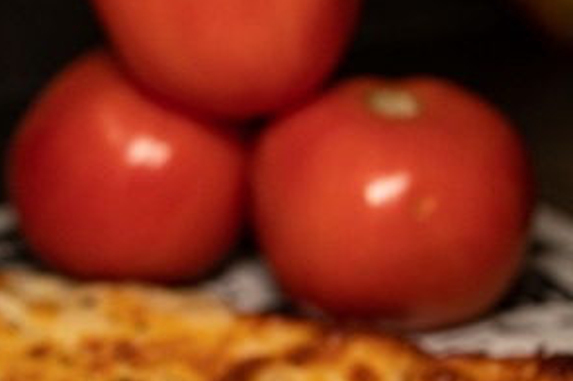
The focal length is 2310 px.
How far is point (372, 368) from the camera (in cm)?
57.7
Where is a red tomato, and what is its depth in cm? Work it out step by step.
Location: (394, 202)
Edges: (251, 188), (530, 213)
Span in the image = √((530 - 251)² + (213 - 188)²) = 280 px
Actual span ≈ 7.6 cm
Depth = focal length × actual span / span in the image = 2310 × 7.6 / 280 = 62.7 cm
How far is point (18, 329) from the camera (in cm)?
60.9
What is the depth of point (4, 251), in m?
0.69
